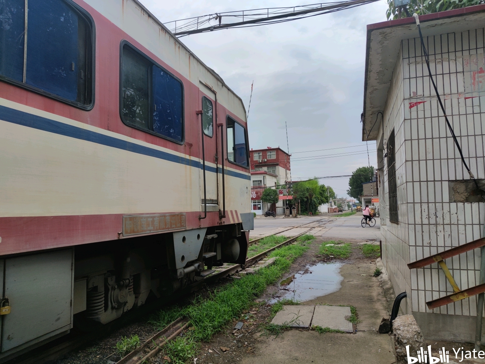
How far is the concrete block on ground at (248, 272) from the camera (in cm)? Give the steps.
Endpoints: (239, 272), (254, 270)
True size ≈ 34.4 cm
Apparent size = √((254 - 239)² + (272 - 270)²) = 15 px
Focal length ≈ 330 px
Distance from the camera = focal length · true size / apparent size = 330 · 34.4 / 15 = 756.8 cm
